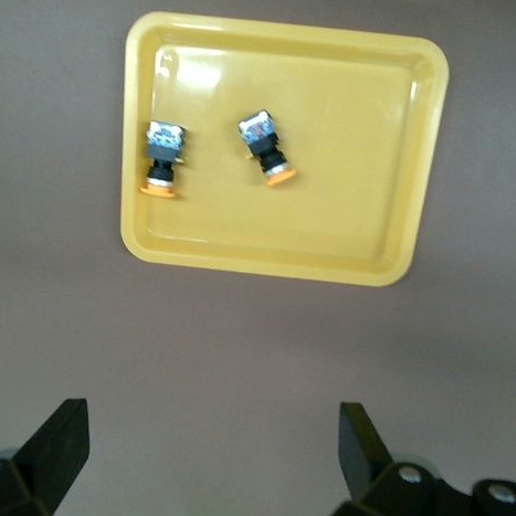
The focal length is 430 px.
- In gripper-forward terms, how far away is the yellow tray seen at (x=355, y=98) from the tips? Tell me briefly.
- Estimated 13.0 in.
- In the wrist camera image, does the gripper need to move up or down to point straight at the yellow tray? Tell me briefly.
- Go up.
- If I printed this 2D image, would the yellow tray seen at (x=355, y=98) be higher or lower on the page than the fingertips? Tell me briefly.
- In the 2D image, the yellow tray seen at (x=355, y=98) appears higher than the fingertips.
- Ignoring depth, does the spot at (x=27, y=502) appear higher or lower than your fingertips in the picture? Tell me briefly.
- In the picture, the spot at (x=27, y=502) appears lower than the fingertips.
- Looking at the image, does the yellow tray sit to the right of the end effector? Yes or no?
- yes
